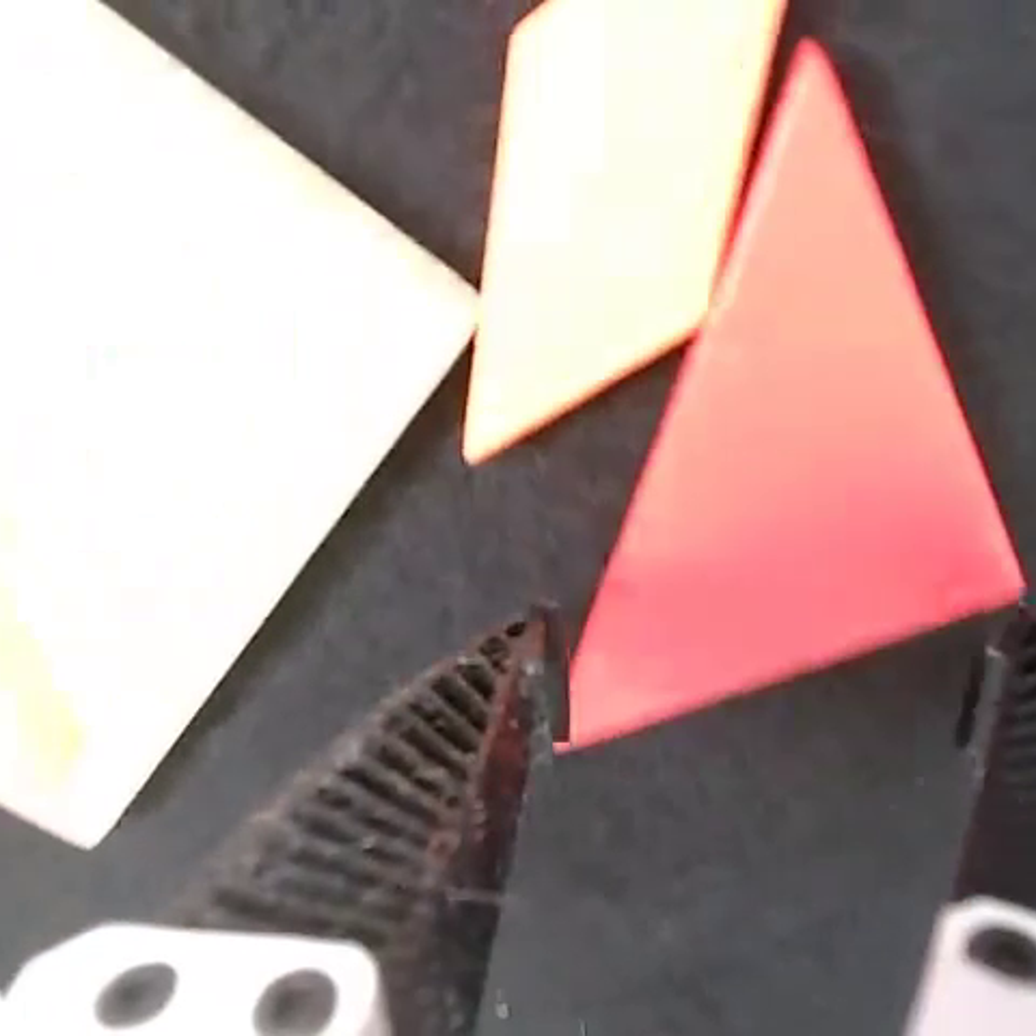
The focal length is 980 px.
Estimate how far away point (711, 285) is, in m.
0.11
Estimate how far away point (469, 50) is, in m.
0.11
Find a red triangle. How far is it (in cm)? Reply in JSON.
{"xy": [803, 473], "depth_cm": 12.5}
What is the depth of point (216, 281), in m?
0.12
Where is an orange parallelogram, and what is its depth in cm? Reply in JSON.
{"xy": [607, 206], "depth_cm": 10.8}
